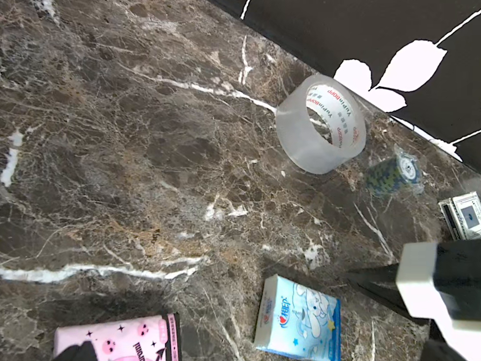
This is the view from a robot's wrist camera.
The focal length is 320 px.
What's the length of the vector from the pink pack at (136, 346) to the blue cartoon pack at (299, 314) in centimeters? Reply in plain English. Measured in 3D, the distance from the pink pack at (136, 346) to the blue cartoon pack at (299, 314) is 12.9 centimeters.
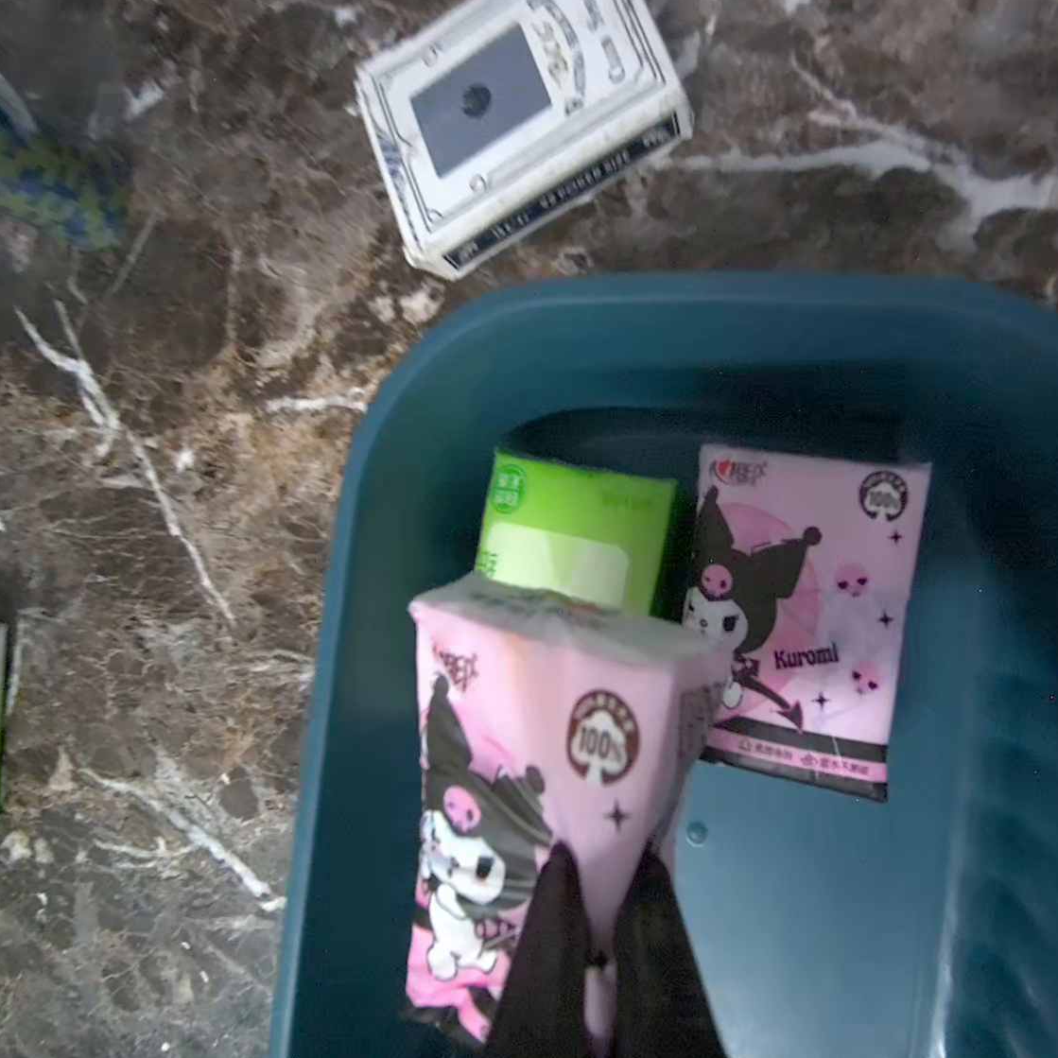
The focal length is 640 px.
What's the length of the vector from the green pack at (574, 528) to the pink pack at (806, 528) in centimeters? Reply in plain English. Measured in 3D, the distance from the green pack at (574, 528) to the pink pack at (806, 528) is 5.6 centimeters.
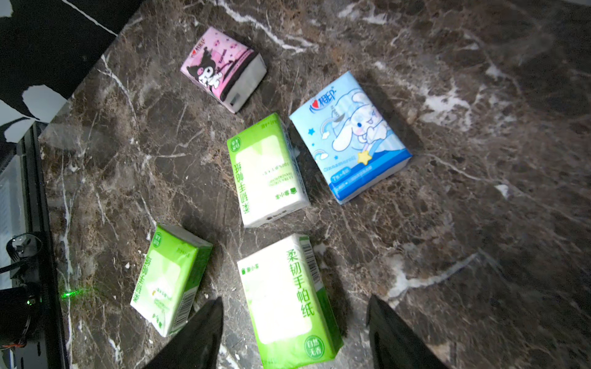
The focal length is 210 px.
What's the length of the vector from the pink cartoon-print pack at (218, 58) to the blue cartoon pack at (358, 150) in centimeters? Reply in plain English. Measured in 3D, the distance from the pink cartoon-print pack at (218, 58) to the blue cartoon pack at (358, 150) is 15.6 centimeters.
